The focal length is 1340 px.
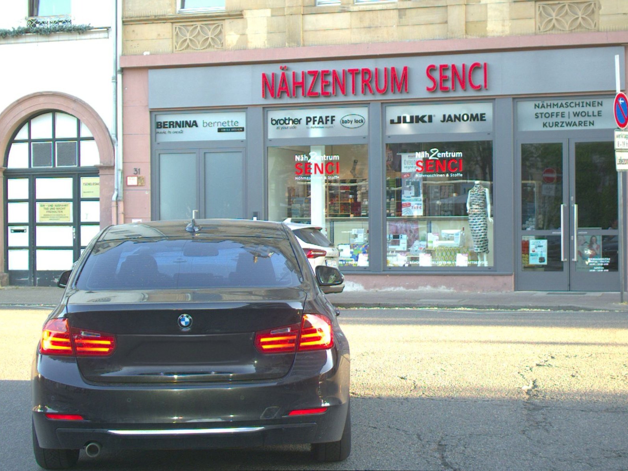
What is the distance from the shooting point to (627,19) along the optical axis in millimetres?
23790

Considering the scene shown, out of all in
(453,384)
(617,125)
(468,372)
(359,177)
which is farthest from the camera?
(359,177)

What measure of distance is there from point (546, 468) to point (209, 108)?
1943 cm

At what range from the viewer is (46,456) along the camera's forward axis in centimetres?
722

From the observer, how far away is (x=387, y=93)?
2515 centimetres

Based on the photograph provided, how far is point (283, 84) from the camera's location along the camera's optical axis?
25.8 meters

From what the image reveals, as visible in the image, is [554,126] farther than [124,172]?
No

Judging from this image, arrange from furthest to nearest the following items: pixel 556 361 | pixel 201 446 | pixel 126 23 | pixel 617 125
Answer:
pixel 126 23 → pixel 617 125 → pixel 556 361 → pixel 201 446

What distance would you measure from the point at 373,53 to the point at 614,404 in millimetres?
15937

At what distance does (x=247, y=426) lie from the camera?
6.71 metres

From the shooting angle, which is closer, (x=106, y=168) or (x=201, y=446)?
(x=201, y=446)

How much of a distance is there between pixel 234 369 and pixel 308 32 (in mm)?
19442

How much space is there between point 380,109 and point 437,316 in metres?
7.27

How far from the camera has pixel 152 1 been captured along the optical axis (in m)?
26.9

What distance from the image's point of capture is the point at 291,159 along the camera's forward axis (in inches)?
1085

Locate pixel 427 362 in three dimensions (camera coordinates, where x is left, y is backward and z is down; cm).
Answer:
(-107, -1260, 119)

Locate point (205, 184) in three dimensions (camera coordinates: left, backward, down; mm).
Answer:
(2141, -26602, -997)

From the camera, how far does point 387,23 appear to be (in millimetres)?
25256

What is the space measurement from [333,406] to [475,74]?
18.4 meters

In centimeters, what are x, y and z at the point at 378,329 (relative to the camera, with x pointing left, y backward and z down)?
(-79, -1657, 115)

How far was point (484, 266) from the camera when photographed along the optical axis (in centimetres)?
2595

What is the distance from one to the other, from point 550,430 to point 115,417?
340cm

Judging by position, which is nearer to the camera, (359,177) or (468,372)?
(468,372)
